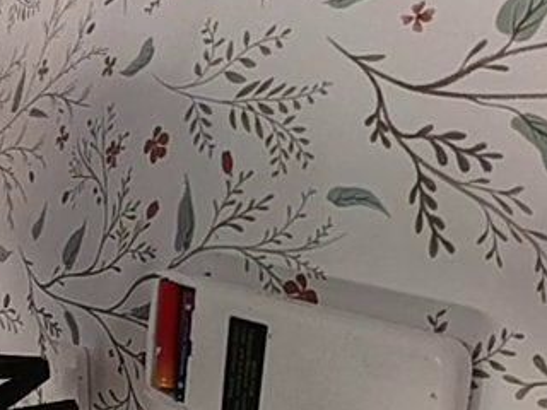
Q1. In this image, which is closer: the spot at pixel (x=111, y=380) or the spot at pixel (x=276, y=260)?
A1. the spot at pixel (x=276, y=260)

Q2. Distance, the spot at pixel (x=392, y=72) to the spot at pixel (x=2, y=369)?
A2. 22.0 cm

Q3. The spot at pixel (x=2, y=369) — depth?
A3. 25.5 cm

